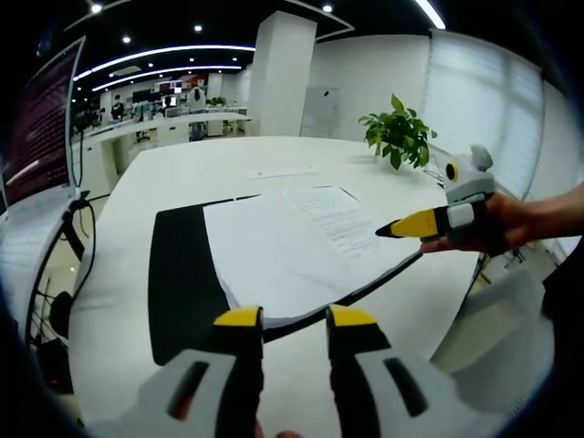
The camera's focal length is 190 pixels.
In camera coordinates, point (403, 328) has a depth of 205 mm.
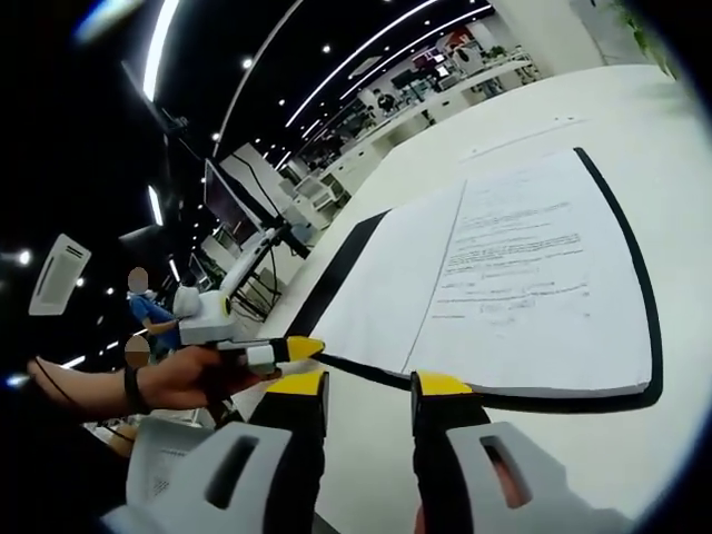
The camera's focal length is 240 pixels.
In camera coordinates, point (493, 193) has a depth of 255 mm.
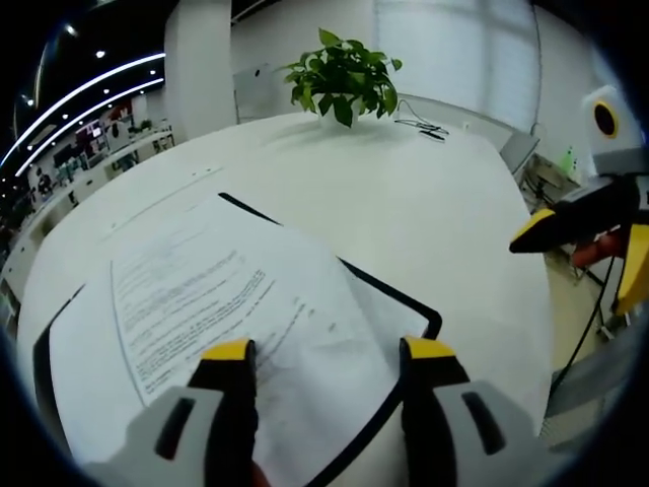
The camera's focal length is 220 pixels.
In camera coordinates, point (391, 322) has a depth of 132 mm.
